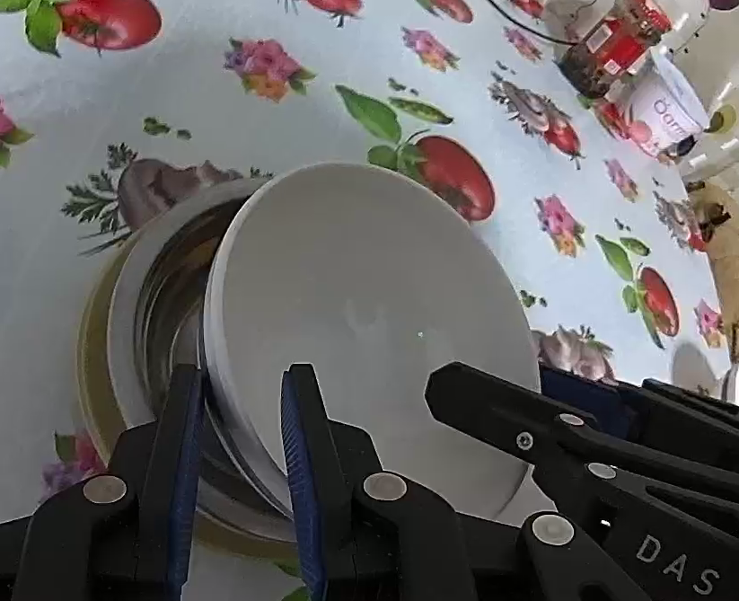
**I'd like the distance from the camera to the surface at (564, 375).**
18.4 centimeters

**Depth of the surface at (480, 536) from the viewer?**
7.9 centimeters

**The surface at (619, 149) is how far from the camera?**
55.5 centimeters

**Which one is more in the foreground, the surface at (46, 314) or the surface at (614, 331)?**
the surface at (46, 314)

